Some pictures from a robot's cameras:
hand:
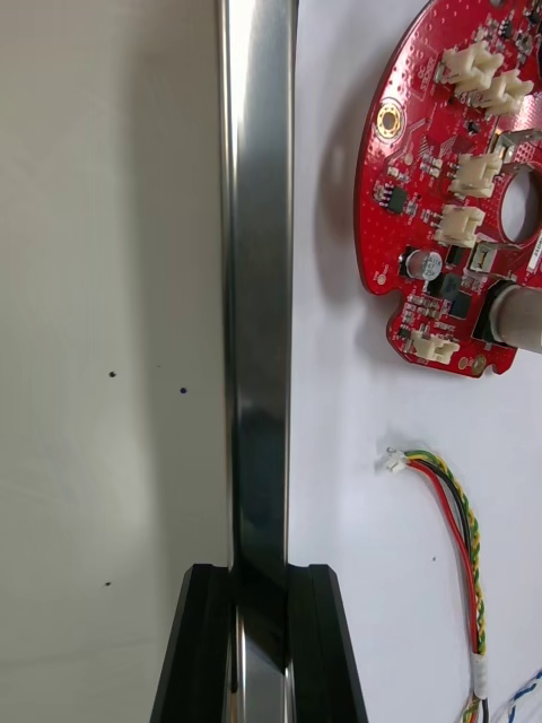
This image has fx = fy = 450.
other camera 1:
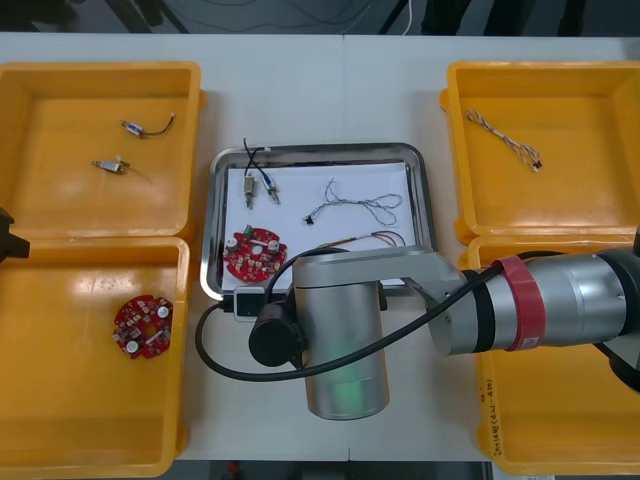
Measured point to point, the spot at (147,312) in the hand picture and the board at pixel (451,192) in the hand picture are 9.3 centimetres apart.
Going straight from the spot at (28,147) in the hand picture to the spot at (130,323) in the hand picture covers 4.5 centimetres.
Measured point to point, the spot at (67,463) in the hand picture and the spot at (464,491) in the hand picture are 13.5 centimetres apart.
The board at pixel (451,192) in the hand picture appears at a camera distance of 12.8 centimetres.
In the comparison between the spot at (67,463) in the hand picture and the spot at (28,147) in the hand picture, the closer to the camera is the spot at (28,147) in the hand picture.
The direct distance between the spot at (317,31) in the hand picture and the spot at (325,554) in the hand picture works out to 15.2 centimetres.
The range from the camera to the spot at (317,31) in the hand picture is 10.6 centimetres.
